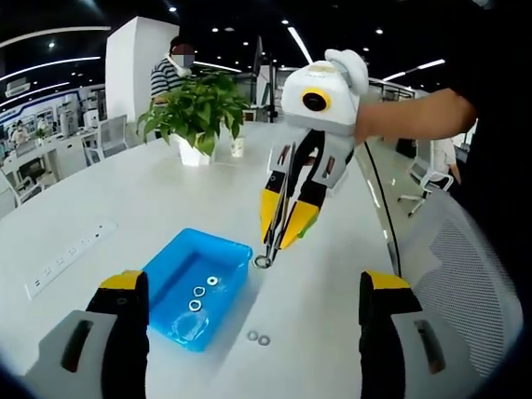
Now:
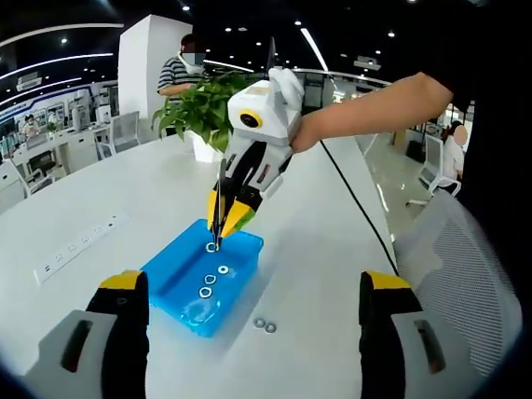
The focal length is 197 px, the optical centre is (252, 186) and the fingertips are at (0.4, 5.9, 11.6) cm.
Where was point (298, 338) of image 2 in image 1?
[293, 351]
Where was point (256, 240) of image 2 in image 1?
[244, 250]
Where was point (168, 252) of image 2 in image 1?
[154, 264]
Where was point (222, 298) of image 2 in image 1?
[212, 312]
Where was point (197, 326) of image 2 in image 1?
[186, 343]
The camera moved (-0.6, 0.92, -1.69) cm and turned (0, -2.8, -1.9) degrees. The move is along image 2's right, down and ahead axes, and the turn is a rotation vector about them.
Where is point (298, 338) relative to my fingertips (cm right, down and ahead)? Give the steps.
In image 1: (293, 351)
Lens distortion: too large to triangulate
Depth ~ 18.5 cm
Right of the camera ~ 5.7 cm
Down from the camera ~ 18.9 cm
From the fingertips = (right, down, depth) - fingertips = (5.7, 18.9, 18.5) - (0.4, 5.9, 11.6) = (5.3, 13.0, 6.9) cm
Is that point where the fingertips would close? no
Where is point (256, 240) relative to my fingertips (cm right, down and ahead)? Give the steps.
In image 1: (244, 250)
Lens distortion: small
Corrected for the turn = (244, 250) rotated by (0, 2.8, 1.9) degrees = (252, 250)
Shift in y = 250 - 240 = 10 px
Pixels from centre = 250 - 186 = 64 px
Depth = (focal length * move down - pixels from centre * move ahead) / shift = (197 * 0.92 - 64 * (-1.69)) / 10 = (181.24 - (-108.16)) / 10 = 289.4 / 10 = 28.9 cm
Right of the camera ~ 0.7 cm
Down from the camera ~ 8.3 cm
From the fingertips = (right, down, depth) - fingertips = (0.7, 8.3, 28.9) - (0.4, 5.9, 11.6) = (0.3, 2.4, 17.3) cm
Is that point where the fingertips would close? no
